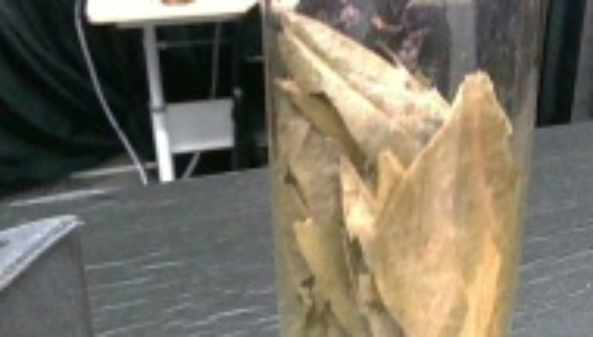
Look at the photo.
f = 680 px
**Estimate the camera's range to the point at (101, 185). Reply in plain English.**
It's about 226cm away.

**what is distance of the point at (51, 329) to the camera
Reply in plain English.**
I'd say 9cm.

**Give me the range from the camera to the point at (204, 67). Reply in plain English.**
200cm from the camera.

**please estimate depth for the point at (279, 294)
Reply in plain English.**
Approximately 18cm.

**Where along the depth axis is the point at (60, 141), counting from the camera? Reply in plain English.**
That's 218cm.

